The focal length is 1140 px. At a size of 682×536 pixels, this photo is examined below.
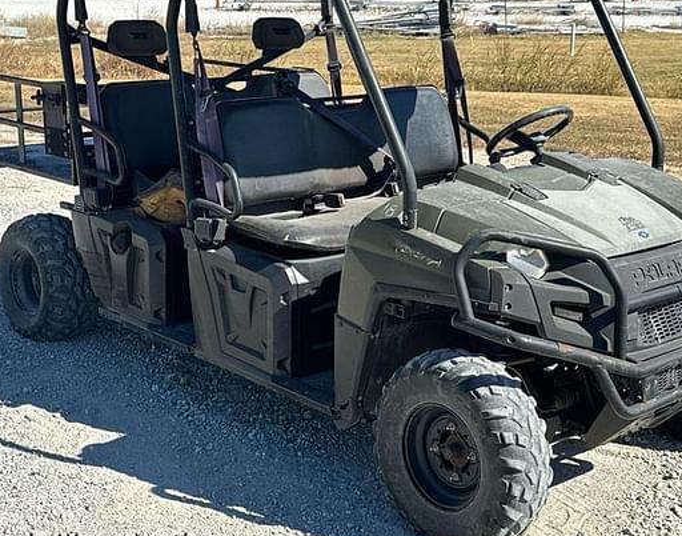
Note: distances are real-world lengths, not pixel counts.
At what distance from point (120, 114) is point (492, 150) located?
2067 millimetres

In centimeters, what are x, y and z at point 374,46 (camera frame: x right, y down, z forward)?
(83, -540, 2757)

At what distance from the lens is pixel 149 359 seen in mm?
6078

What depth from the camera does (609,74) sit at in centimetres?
1818

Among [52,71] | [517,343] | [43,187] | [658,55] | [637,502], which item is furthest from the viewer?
[658,55]

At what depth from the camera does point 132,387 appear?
5674 millimetres

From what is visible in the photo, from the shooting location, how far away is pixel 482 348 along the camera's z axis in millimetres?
4271

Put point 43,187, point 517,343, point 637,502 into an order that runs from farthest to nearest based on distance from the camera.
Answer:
1. point 43,187
2. point 637,502
3. point 517,343

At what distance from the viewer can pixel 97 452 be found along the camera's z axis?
4.94m

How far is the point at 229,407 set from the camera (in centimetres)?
539

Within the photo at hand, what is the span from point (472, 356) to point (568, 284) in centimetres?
42

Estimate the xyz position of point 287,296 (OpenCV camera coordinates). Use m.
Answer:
(-0.22, 0.12, 4.63)

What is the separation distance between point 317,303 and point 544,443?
4.13ft

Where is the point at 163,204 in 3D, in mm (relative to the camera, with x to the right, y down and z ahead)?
(-877, -312, 5627)

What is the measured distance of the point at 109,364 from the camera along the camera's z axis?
19.7 ft

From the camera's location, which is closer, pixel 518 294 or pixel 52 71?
pixel 518 294

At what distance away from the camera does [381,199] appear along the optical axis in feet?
17.7

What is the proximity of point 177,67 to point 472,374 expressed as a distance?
1.98 meters

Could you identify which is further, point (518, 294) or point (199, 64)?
point (199, 64)

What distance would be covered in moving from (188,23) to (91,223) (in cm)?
138

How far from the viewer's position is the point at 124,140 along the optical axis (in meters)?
6.03

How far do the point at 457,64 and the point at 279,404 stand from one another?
196 centimetres

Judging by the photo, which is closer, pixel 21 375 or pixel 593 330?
pixel 593 330
